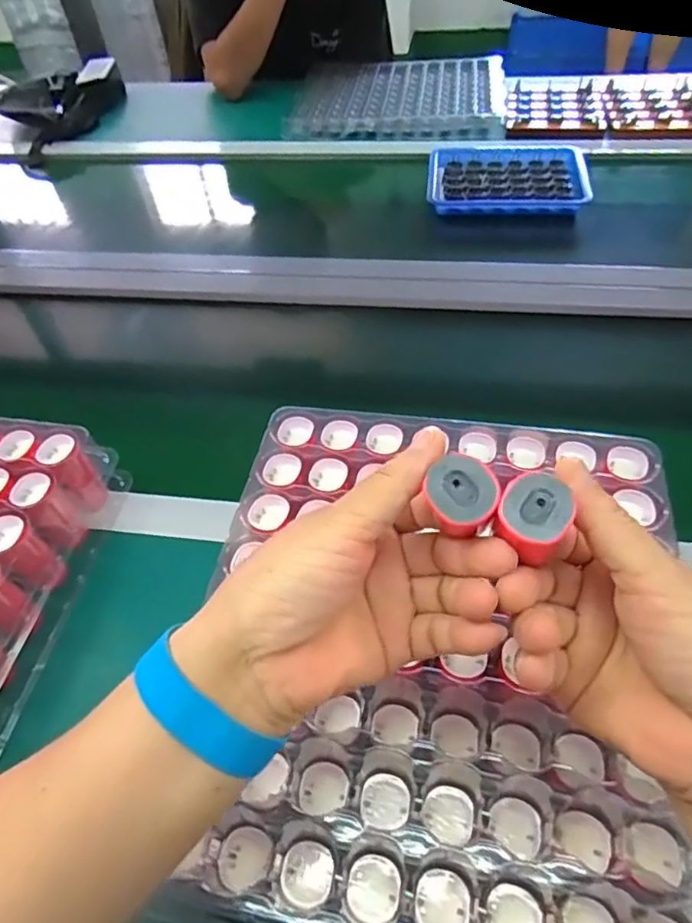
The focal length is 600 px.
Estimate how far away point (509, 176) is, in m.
0.837
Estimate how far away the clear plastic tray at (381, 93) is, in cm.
105.8
